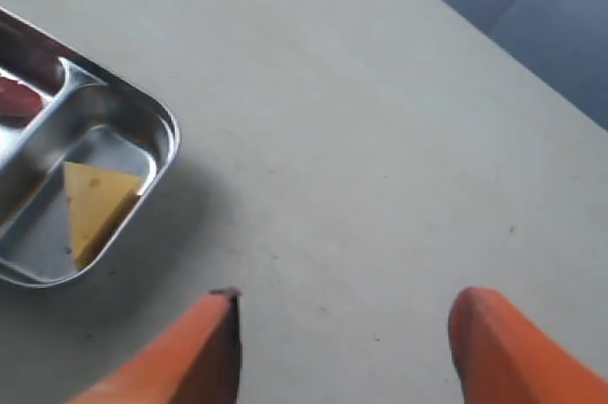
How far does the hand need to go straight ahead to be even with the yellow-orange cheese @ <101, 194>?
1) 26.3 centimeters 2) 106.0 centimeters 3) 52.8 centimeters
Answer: 1
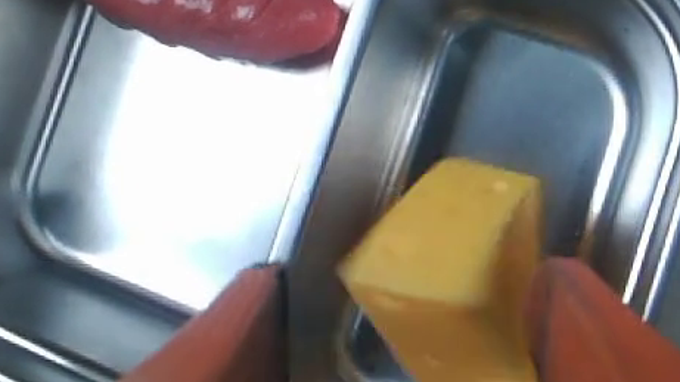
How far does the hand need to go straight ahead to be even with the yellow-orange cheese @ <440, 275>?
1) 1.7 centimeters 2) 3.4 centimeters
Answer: 2
